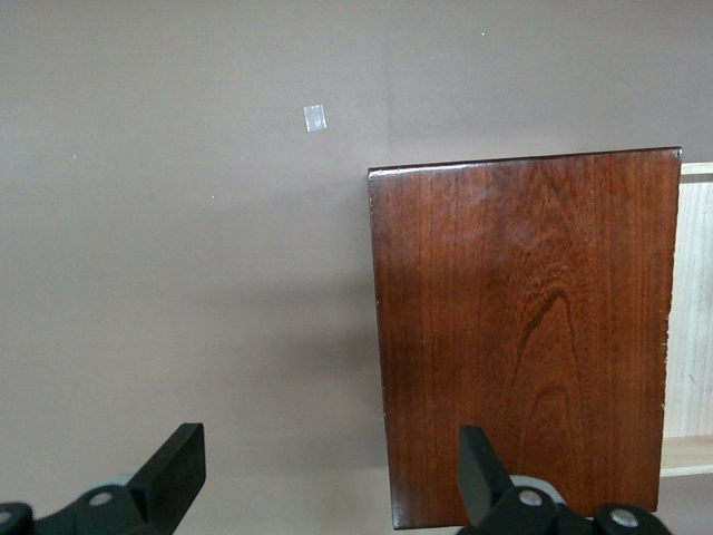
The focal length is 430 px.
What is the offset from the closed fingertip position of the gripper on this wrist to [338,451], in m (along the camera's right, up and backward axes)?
(-0.022, -0.201, -0.465)

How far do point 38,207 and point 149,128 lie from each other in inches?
7.30

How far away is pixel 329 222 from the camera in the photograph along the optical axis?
567 millimetres

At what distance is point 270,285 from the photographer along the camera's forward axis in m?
0.584

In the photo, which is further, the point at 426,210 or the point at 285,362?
the point at 285,362

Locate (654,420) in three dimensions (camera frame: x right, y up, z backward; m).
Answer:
(0.271, -0.136, -0.393)

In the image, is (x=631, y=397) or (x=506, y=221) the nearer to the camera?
(x=506, y=221)

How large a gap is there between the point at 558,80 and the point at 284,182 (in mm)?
366

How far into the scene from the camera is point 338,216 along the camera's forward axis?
0.566 metres

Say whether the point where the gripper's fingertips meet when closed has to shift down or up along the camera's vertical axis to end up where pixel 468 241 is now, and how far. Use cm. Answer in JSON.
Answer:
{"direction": "up", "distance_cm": 8.8}

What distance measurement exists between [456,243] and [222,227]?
0.335m

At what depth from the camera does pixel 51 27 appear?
521 millimetres

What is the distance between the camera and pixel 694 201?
446mm

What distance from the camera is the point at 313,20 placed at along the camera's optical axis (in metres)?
0.520

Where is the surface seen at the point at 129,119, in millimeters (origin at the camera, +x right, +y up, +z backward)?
(-291, 193, -542)

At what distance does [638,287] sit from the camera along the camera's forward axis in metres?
0.369

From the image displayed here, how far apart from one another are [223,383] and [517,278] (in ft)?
1.429

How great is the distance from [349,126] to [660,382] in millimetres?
432

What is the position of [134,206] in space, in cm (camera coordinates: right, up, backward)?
(-29.6, 8.6, -56.3)

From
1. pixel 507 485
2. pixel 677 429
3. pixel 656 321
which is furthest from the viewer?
pixel 677 429

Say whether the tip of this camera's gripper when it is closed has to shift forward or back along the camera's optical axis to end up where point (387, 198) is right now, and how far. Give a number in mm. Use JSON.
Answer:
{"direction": "forward", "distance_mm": 190}

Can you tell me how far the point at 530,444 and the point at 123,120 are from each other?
0.595 m

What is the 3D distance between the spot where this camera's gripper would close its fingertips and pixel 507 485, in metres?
0.071

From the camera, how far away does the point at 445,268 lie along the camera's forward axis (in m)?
0.366

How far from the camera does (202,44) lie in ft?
1.722

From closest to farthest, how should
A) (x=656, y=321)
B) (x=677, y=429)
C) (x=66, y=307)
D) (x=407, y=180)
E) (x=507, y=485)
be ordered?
(x=507, y=485), (x=407, y=180), (x=656, y=321), (x=677, y=429), (x=66, y=307)
